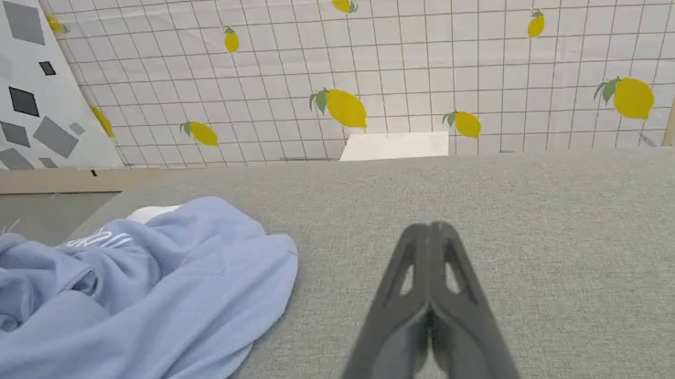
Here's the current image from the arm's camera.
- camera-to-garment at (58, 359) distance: 8.7 inches
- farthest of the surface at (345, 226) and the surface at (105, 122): The surface at (105, 122)
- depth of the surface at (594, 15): 29.8 inches
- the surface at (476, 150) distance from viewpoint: 37.6 inches
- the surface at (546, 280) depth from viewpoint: 10.5 inches
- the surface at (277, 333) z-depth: 11.0 inches
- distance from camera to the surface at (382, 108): 37.3 inches
